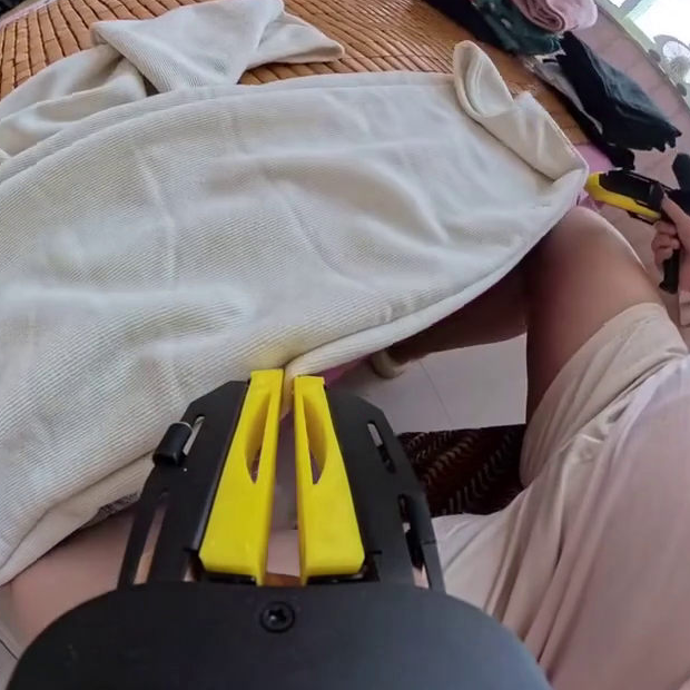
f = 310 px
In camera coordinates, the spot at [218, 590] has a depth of 4 centimetres.
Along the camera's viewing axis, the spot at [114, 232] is 18 centimetres out.
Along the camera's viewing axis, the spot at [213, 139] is 22 centimetres out.
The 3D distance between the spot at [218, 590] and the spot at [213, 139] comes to 29 centimetres.
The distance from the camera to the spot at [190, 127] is 20 centimetres.
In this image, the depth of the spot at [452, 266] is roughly 30 centimetres.
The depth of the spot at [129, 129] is 17 centimetres.
